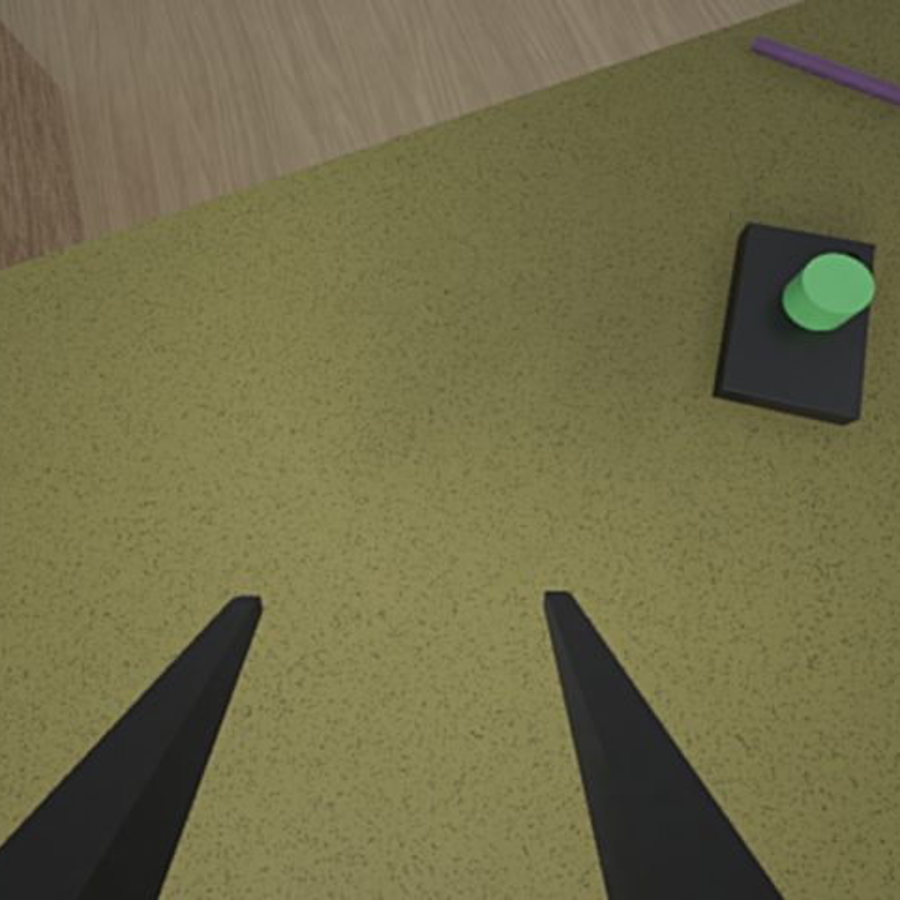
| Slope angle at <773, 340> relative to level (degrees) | 0° |
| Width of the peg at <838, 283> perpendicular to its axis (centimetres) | 2.4 cm |
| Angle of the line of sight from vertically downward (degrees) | 15° |
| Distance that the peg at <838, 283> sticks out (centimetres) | 1.2 cm |
